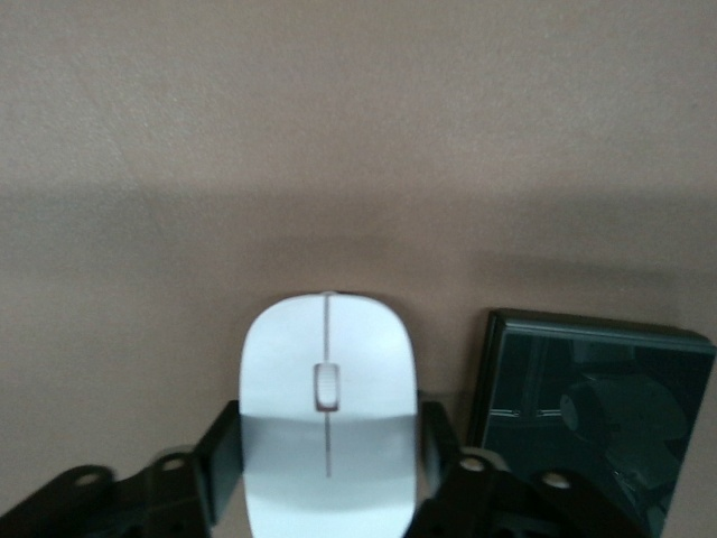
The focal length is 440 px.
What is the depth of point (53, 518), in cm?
9.2
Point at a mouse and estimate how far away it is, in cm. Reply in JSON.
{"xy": [329, 397], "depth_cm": 13.7}
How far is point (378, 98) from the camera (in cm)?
13.5
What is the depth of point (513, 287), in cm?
14.8
